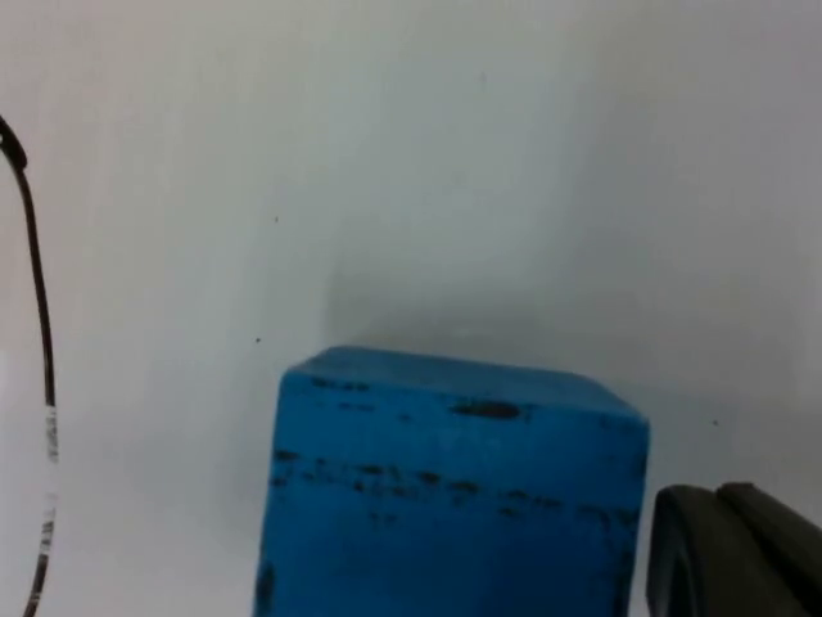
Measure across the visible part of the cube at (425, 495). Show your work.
Real size ≈ 4.9 cm
Endpoints: (270, 477), (639, 520)
Size in pixels = sqrt((639 - 270)^2 + (520 - 477)^2) = 371 px
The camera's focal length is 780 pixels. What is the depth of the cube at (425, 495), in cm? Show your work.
Distance = focal length * real size / size in pixels = 780 * 4.9 / 371 = 10.3 cm
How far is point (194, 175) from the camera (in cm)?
15.7
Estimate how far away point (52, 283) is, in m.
0.161
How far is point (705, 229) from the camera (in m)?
0.150
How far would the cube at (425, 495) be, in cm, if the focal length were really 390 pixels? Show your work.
Distance = focal length * real size / size in pixels = 390 * 4.9 / 371 = 5.2 cm
